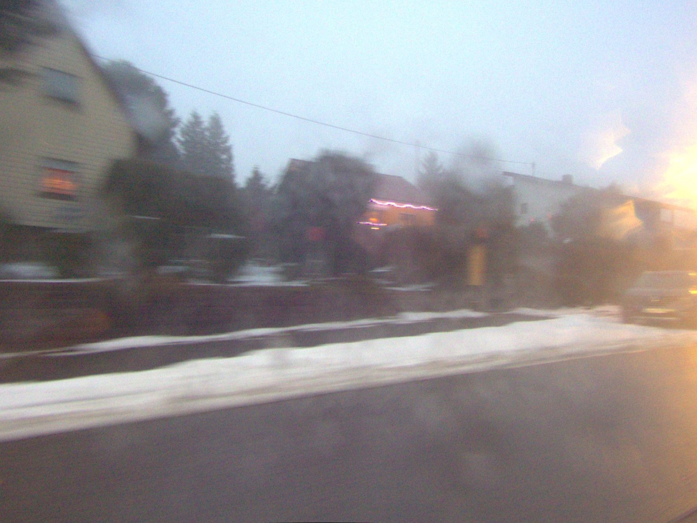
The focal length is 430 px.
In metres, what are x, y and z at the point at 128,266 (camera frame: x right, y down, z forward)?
(-4.08, 0.09, 7.73)

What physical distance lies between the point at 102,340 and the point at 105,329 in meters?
0.18

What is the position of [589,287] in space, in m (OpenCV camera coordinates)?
(9.73, 1.04, 17.93)

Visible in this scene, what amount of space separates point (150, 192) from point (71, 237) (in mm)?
6661

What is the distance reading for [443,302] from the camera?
12.4m

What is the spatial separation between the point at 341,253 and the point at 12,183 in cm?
1028

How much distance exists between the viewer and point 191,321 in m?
7.51

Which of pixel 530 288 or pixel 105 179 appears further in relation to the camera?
pixel 530 288

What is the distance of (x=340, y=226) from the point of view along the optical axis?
13280 millimetres

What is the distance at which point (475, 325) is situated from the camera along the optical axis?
29.9ft

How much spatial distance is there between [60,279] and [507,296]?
42.7 feet

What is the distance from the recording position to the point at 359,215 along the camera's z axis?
560 inches

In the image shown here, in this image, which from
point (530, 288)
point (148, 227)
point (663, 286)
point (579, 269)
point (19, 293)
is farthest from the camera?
point (579, 269)

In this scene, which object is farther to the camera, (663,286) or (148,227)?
(663,286)

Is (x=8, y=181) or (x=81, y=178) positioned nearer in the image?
(x=8, y=181)

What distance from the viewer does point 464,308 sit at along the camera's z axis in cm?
1273

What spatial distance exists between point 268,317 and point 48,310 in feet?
12.4

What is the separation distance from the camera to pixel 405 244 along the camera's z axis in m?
13.0

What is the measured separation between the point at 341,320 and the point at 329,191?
16.7 ft

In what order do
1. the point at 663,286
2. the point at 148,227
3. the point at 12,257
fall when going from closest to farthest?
the point at 12,257 < the point at 148,227 < the point at 663,286

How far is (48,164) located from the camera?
13258 millimetres

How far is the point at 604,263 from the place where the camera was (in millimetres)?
18697

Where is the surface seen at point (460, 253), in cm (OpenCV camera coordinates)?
(338, -24, 1327)
